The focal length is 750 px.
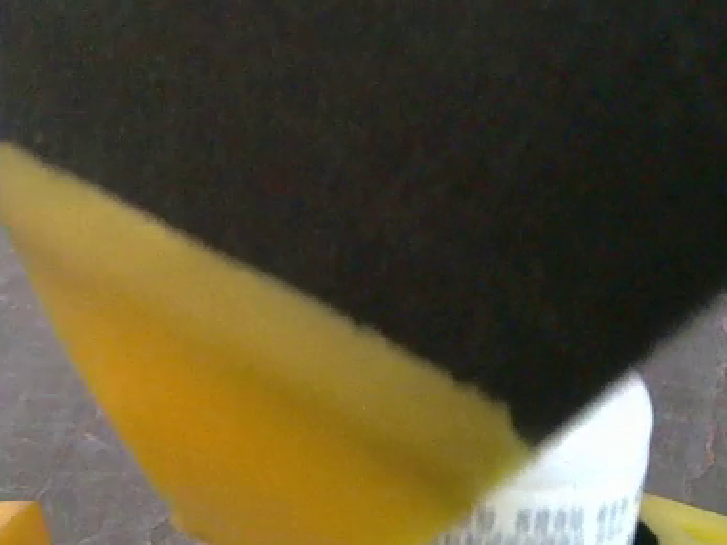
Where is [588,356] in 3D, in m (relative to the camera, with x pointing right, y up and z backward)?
(0.008, -0.003, -0.028)

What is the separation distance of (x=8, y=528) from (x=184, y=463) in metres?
0.046

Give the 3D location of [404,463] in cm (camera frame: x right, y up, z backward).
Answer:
(0.2, -0.8, -3.3)

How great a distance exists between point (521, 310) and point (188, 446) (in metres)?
0.026

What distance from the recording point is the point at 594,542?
0.066 meters

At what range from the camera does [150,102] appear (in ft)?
0.111

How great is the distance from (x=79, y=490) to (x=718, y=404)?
25.9 centimetres

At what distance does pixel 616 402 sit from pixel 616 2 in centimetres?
5.0

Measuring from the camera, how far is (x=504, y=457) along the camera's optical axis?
3.1cm

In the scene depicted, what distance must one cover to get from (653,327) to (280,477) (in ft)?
0.073

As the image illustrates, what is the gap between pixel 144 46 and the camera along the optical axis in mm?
33

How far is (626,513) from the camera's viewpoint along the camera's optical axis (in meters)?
0.070

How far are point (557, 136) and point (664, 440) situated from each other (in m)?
0.303

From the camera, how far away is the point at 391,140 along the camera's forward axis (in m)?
0.030

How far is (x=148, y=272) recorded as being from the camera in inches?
1.42

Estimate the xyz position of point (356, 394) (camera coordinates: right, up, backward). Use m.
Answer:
(0.000, -0.005, -0.032)

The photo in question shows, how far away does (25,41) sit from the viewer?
0.037m

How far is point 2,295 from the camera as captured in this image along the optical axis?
0.391 metres
